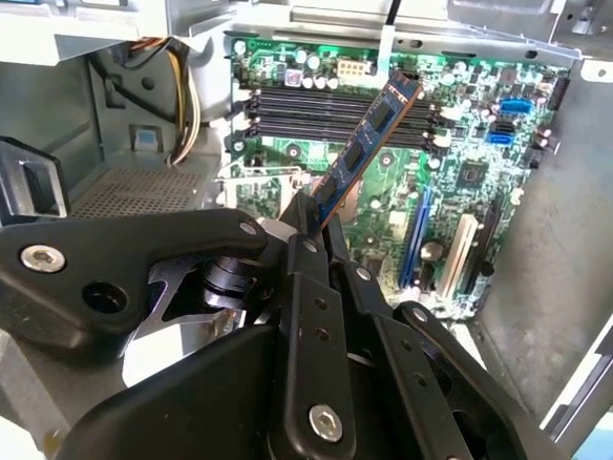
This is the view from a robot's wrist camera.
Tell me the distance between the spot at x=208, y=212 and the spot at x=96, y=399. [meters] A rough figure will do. 0.05
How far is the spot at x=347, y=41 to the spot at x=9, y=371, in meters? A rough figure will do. 0.29
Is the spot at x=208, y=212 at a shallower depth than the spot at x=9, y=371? no
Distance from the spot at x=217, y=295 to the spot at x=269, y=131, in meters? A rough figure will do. 0.23
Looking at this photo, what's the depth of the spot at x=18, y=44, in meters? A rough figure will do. 0.16
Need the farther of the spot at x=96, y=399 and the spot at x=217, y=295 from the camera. spot at x=217, y=295
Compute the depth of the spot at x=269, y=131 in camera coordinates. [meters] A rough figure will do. 0.32
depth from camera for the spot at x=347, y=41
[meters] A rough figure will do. 0.30
